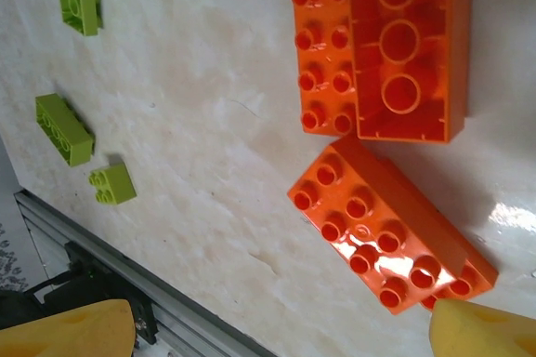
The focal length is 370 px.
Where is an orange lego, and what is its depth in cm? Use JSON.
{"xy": [396, 241], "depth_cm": 12.8}
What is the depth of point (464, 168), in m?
0.135
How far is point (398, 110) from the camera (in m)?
0.120
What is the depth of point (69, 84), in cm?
32.7
